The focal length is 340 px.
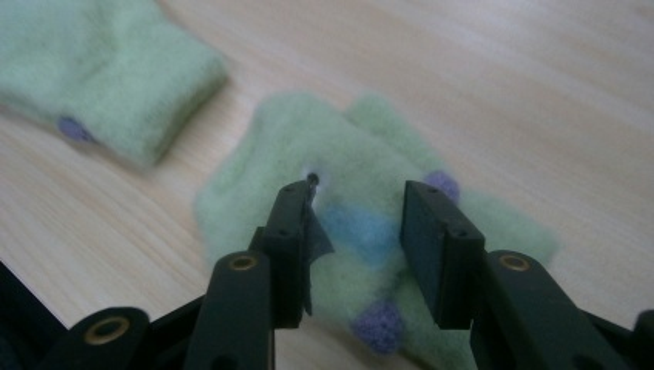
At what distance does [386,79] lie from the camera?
15.3 cm

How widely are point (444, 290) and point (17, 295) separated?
15.8 centimetres

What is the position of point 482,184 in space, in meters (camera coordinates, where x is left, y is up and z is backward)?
(-0.061, 0.000, -0.131)

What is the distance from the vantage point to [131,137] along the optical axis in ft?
0.458

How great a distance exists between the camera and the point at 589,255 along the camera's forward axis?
0.387 ft

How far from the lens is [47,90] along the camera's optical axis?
0.144 metres

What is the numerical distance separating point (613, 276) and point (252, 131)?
14.3cm

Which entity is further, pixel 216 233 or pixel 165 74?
pixel 165 74

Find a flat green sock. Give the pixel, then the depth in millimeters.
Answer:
[363,232], 98 millimeters

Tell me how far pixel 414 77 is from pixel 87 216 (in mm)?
153

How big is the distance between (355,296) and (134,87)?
0.128m

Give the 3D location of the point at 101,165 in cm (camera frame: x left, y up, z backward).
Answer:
(10.0, 0.8, -14.7)

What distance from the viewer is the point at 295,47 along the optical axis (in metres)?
0.163

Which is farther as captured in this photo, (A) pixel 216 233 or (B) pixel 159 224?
(B) pixel 159 224

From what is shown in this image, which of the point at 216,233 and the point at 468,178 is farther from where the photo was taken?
the point at 468,178

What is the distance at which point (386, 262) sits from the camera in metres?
0.096

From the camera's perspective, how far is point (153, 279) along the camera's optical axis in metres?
0.127

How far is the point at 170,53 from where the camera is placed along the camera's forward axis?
0.154m
